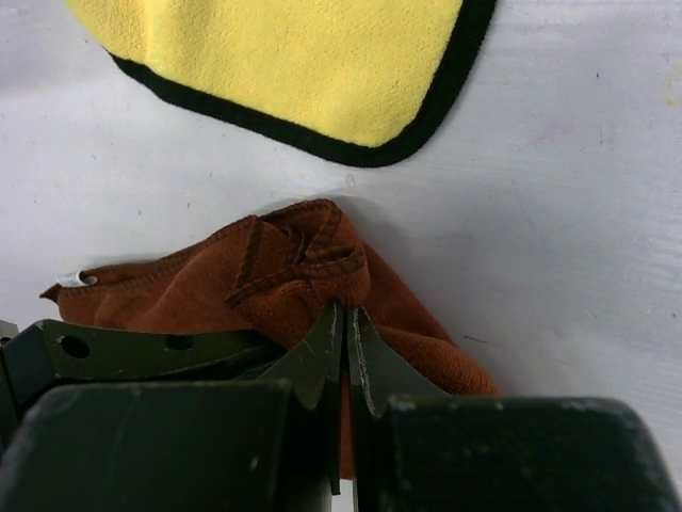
1. Tell me the distance from the viewpoint to the point at (531, 342). A rough figure will do.
161mm.
2. What distance separates the point at (152, 65) from the camera? A rough figure will do.
182mm.
3. What's the depth to the point at (665, 251)? A rough figure will do.
129mm.
4. Need the farther of the point at (401, 43) and the point at (171, 29) from the camera.
The point at (171, 29).
5. What's the depth of the point at (228, 33) in this frame? A rough figure will do.
169mm.
6. How far is the point at (380, 90) from where the picture was taken? A rough figure will do.
148mm.
